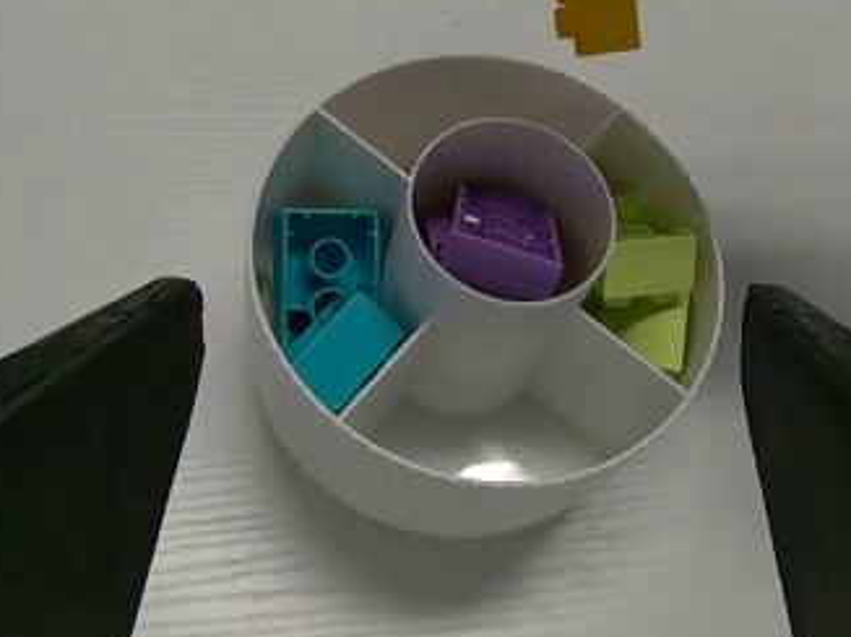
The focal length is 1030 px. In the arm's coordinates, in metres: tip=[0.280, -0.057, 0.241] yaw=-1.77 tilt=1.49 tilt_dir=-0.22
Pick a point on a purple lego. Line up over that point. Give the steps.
Purple lego: pixel (503, 253)
Spot straight below the gripper: (325, 624)
Gap right in the picture ≈ 0.029 m
Gap up in the picture ≈ 0.071 m
Picture right, in the arm's axes = (cos(yaw), sin(yaw)) = (cos(-1.77), sin(-1.77)) = (-0.198, -0.980)
Picture up, in the arm's axes = (-sin(yaw), cos(yaw)) = (0.980, -0.198)
Move = gap right × picture right + gap up × picture up = 0.029 × (-0.198, -0.980) + 0.071 × (0.980, -0.198) = (0.064, -0.042) m
New position = tip + move = (0.280, -0.057) + (0.064, -0.042) = (0.344, -0.099) m
Length of the move = √(0.064² + (-0.042)²) = 0.077 m
Lined up before the move (within 0.02 m)? 0.077 ≥ 0.02, so no
